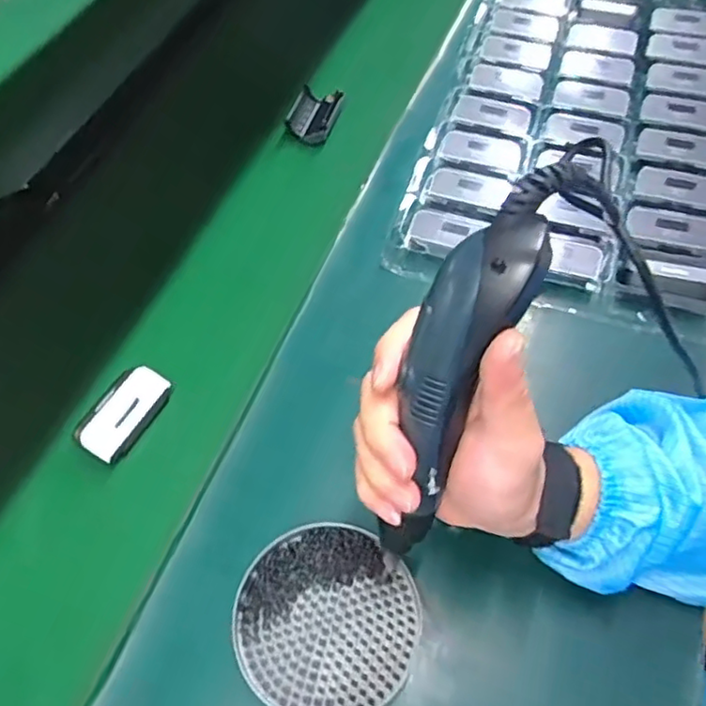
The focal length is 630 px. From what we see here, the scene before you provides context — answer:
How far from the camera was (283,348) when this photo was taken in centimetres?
49.6

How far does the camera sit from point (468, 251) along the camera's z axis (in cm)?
26.6

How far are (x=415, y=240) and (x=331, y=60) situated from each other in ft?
2.186

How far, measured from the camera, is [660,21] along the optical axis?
727mm

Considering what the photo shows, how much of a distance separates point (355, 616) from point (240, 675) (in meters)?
0.077

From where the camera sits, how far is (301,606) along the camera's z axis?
0.398 m

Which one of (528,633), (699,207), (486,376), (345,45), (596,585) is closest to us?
(486,376)

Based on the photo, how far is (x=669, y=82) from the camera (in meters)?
0.666

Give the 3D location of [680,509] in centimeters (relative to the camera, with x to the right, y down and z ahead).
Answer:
(18.1, 8.6, 35.0)

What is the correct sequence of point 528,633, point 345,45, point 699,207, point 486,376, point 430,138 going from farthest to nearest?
point 345,45 → point 430,138 → point 699,207 → point 528,633 → point 486,376

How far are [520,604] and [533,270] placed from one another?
0.843 ft

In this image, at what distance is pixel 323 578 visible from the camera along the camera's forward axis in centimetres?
40.6

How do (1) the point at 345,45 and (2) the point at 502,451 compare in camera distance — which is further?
(1) the point at 345,45

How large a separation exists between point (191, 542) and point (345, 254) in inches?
10.99

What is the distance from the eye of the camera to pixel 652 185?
58.7 centimetres

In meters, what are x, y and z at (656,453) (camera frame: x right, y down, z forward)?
(0.172, 0.057, 0.359)

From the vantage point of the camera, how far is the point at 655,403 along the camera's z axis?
382mm

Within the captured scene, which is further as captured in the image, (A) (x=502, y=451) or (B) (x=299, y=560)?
(B) (x=299, y=560)

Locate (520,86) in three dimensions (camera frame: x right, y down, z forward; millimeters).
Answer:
(178, -284, 673)

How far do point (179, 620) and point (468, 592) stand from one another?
0.625 feet

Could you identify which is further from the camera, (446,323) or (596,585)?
(596,585)

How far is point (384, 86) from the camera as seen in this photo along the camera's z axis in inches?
43.82

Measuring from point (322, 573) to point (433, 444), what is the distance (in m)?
0.150
